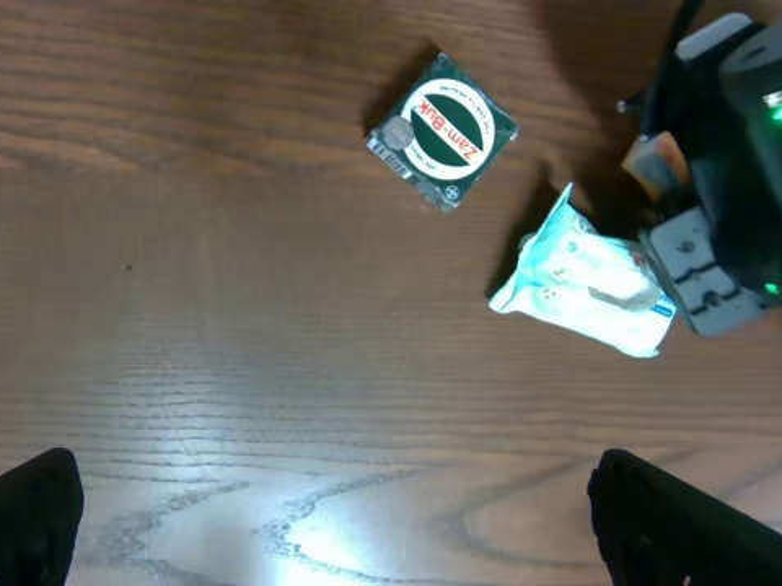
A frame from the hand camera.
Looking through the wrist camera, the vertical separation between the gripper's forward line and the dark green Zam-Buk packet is 2.3 cm up.
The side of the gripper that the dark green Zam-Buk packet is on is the right.
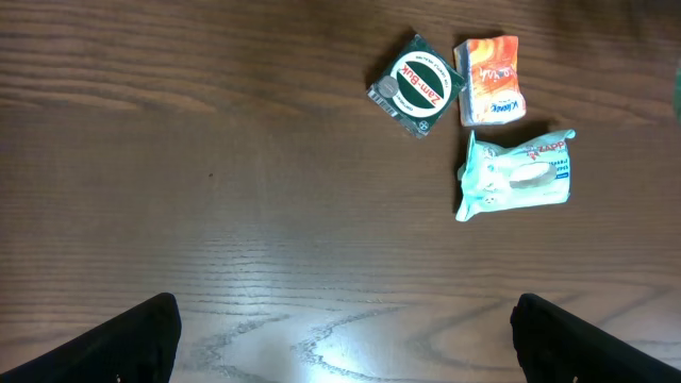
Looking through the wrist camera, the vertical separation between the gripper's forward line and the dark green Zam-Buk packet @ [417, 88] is 2.1 cm up.
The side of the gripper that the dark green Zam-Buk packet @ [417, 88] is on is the right.
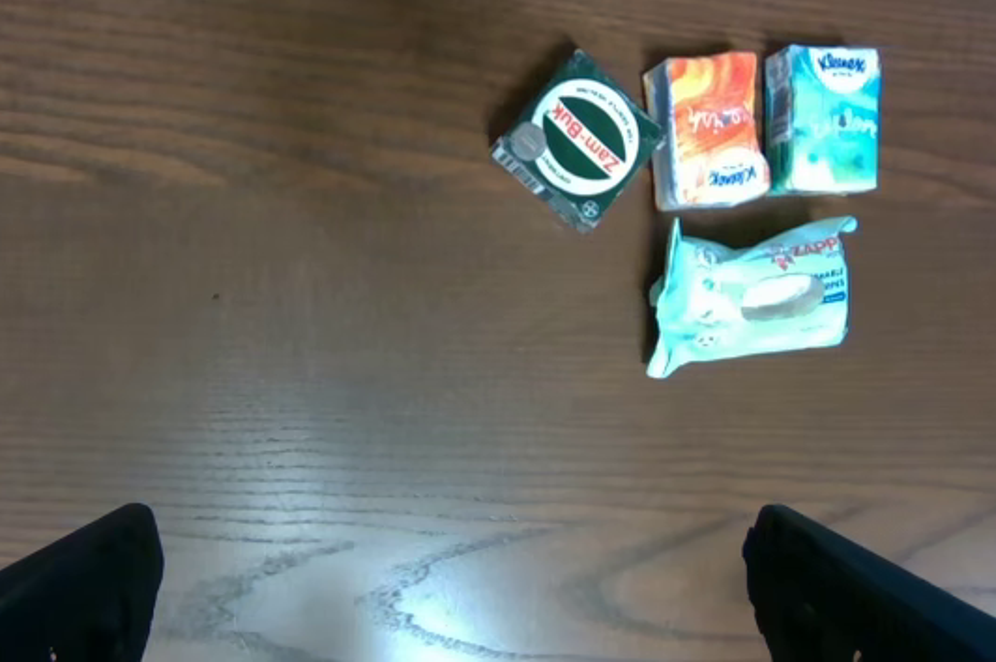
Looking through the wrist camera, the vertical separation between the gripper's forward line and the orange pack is 1.1 cm up.
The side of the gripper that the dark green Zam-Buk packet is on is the right.
